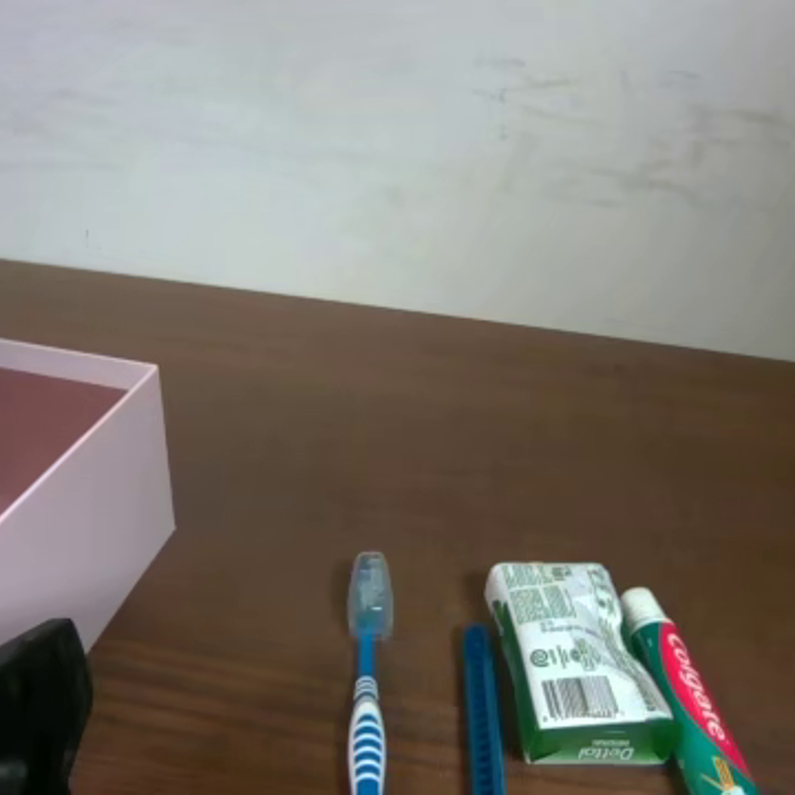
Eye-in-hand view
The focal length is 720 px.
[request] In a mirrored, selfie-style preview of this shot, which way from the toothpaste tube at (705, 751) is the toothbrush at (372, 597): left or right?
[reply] right
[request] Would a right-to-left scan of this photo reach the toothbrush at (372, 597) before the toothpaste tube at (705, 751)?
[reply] no
